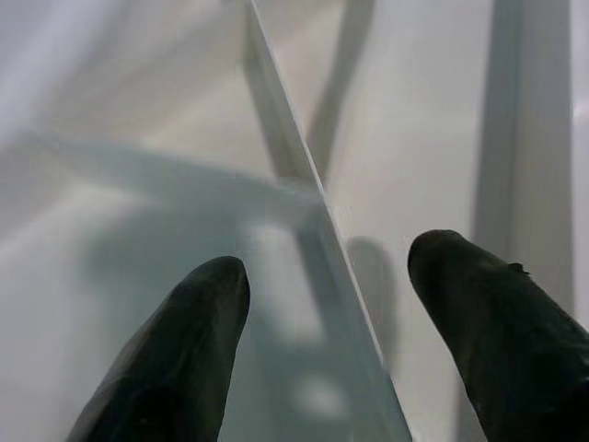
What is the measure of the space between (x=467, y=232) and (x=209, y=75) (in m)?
0.14

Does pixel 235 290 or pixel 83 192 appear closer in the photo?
pixel 235 290

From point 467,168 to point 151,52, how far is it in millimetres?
156

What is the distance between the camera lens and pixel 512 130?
0.537 ft

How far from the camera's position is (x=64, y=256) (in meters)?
0.15

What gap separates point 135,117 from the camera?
0.17 meters

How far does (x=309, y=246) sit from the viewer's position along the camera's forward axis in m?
0.15

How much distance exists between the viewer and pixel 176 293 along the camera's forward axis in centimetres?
7.7

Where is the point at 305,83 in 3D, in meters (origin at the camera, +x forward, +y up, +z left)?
(0.178, 0.066, -0.003)

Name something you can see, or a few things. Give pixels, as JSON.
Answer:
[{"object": "thin rib", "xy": [285, 138]}]

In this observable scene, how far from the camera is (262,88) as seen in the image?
0.18 m

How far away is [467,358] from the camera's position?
72mm

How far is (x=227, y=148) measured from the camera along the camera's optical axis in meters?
0.17

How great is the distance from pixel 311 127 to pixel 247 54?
0.06 meters

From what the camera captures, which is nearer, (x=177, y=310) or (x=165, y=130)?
(x=177, y=310)

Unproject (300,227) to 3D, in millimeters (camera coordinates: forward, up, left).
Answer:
(156, -2, -1)

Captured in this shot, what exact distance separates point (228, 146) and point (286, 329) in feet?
0.28
